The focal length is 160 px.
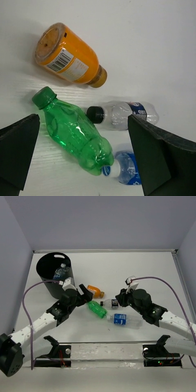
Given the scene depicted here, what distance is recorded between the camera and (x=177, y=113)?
50.5cm

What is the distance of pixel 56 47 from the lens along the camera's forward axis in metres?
0.191

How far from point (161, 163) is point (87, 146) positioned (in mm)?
165

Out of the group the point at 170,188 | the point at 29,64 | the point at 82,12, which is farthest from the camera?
the point at 82,12

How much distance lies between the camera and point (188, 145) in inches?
3.07

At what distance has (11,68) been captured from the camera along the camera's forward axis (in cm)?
22.0

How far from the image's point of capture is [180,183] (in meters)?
0.070

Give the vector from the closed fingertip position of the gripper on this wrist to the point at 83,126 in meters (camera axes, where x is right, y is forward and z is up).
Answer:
(-0.007, 0.084, -0.023)

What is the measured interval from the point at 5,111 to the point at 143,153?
190 mm

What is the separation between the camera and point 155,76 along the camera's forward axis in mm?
438

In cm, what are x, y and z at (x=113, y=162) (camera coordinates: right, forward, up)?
(2.5, 26.0, -10.6)

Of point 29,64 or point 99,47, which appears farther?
point 99,47

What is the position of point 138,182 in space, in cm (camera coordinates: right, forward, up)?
(7.5, 29.6, -15.7)

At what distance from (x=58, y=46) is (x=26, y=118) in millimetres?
102

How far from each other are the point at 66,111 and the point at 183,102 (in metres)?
0.446

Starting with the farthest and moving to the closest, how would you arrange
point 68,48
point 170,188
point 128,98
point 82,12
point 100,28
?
1. point 128,98
2. point 100,28
3. point 82,12
4. point 68,48
5. point 170,188

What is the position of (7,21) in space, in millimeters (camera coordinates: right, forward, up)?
(-129, 220, 109)

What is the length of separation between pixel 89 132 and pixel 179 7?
554mm

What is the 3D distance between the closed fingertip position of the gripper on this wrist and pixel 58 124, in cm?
8.3

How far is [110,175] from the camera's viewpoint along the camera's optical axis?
27.6 cm

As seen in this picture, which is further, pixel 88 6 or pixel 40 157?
pixel 88 6

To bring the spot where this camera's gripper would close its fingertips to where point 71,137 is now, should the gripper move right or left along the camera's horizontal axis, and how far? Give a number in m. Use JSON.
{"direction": "left", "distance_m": 0.024}

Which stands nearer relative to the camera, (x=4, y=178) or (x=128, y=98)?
(x=4, y=178)

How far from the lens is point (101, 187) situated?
309 millimetres

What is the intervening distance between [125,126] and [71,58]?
0.154 metres

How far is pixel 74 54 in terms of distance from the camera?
20.6cm

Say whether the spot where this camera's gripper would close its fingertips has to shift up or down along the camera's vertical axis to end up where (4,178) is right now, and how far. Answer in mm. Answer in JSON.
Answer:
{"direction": "down", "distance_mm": 28}
